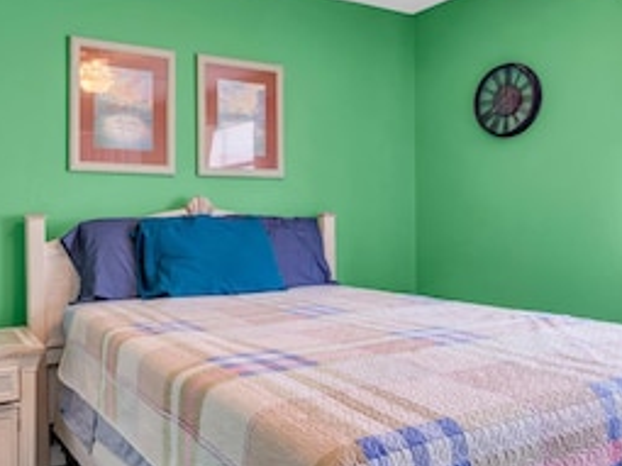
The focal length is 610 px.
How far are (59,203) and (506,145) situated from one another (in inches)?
103

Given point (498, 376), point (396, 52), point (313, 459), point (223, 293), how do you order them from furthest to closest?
point (396, 52) → point (223, 293) → point (498, 376) → point (313, 459)

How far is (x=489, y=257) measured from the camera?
3.95 metres

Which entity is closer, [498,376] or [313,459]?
[313,459]

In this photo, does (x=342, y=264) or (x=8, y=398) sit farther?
(x=342, y=264)

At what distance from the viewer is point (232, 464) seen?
4.34 feet

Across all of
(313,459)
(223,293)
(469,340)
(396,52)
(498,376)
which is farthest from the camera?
(396,52)

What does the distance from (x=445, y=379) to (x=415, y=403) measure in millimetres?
205

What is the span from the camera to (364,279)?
4.19 meters

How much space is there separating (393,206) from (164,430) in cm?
296

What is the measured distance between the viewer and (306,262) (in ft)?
11.5

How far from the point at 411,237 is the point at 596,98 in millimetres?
1519

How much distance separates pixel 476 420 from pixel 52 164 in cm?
242

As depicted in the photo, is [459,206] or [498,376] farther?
[459,206]

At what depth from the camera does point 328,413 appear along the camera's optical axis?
1.30m

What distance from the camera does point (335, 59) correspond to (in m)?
4.01

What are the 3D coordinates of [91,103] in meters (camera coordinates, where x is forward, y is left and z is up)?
(3.02, 1.16, 0.68)

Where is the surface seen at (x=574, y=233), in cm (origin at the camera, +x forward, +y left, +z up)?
(351, -140, 1)

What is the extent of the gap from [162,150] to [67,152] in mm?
523

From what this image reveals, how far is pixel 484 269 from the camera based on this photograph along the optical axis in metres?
3.98

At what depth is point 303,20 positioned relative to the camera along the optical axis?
12.6 ft

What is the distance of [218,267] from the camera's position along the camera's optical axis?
3028 millimetres

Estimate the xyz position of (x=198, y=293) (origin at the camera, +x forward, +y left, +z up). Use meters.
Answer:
(2.91, 0.56, -0.29)
